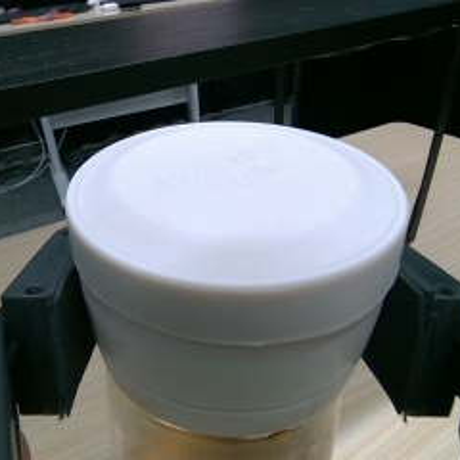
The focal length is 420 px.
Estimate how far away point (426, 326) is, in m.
0.070
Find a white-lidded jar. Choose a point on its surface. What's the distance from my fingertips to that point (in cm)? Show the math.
Where the fingertips would meet: pixel (219, 258), depth ≈ 11.4 cm
White-lidded jar: pixel (236, 278), depth ≈ 5.7 cm
Ahead = object depth - fingertip depth = 5.7 - 11.4 = -5.7 cm
Right of the fingertips ≈ -0.2 cm
Down from the fingertips ≈ -0.1 cm
Distance = √(ahead² + right² + down²) = √((-5.7)² + (-0.2)² + (-0.1)²) = 5.7 cm
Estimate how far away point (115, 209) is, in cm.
7.0
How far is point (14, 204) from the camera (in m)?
1.838
